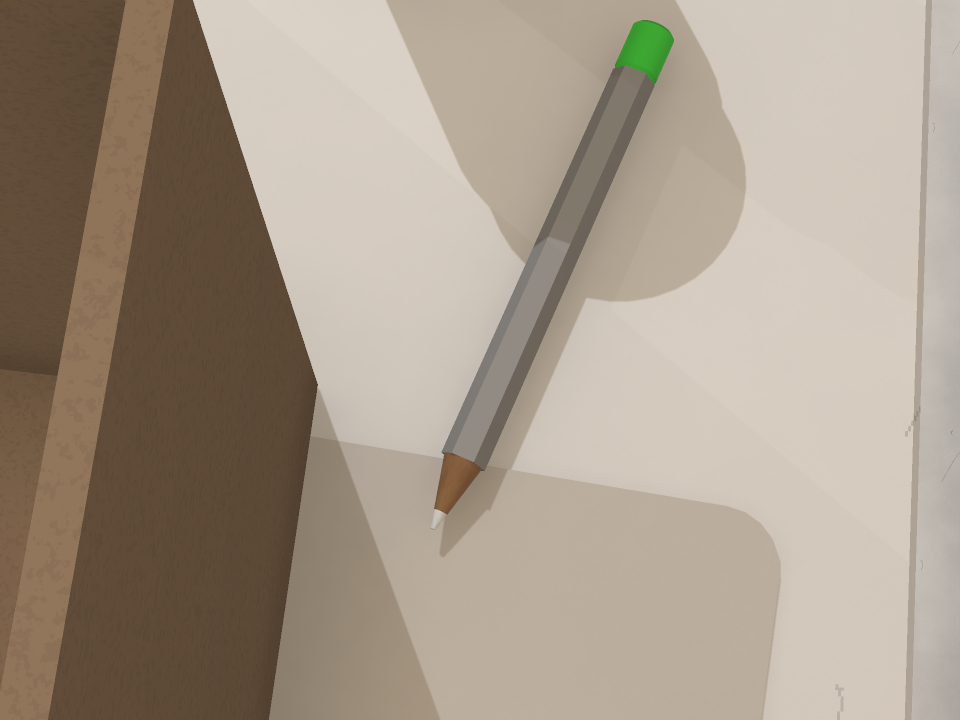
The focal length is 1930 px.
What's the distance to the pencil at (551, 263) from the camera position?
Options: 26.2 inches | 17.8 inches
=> 17.8 inches
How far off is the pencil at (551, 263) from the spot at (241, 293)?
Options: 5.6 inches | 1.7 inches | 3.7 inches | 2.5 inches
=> 5.6 inches
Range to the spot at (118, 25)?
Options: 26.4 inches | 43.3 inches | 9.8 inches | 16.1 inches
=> 9.8 inches
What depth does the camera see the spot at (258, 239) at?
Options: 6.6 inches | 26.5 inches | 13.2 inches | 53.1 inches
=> 13.2 inches
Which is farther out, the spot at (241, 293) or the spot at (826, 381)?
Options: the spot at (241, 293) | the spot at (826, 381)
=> the spot at (826, 381)
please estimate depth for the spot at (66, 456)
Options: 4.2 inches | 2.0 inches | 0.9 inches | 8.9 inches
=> 8.9 inches
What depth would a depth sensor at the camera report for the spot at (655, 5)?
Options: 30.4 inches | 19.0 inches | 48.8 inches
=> 19.0 inches
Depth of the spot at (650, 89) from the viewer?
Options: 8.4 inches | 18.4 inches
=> 18.4 inches
